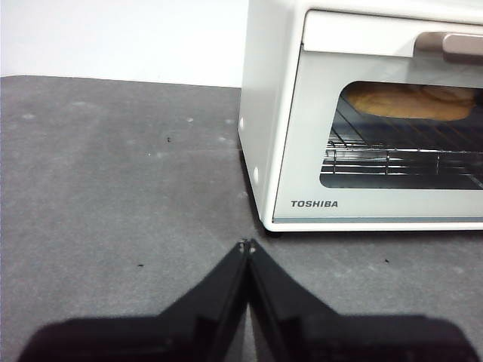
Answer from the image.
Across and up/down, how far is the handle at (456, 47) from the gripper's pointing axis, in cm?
12.5 cm right and 7.4 cm up
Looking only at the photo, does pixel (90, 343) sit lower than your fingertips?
yes
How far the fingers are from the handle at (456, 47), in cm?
roughly 18.7 cm
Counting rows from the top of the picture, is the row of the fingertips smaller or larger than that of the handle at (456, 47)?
larger
